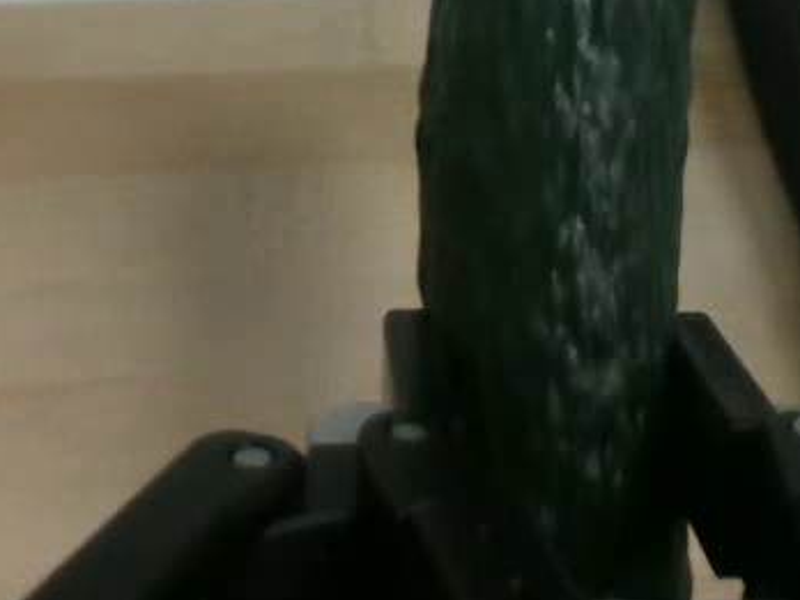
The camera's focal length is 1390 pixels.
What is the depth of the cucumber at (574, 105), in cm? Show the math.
Physical size ≈ 3.2 cm
Edges: (419, 95), (685, 113)
Apparent size = √((685 - 419)² + (113 - 95)²) = 267 px
Depth = focal length × physical size / apparent size = 1390 × 3.2 / 267 = 16.7 cm
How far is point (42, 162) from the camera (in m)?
0.326
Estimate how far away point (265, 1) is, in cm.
34.0
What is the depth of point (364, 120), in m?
0.332
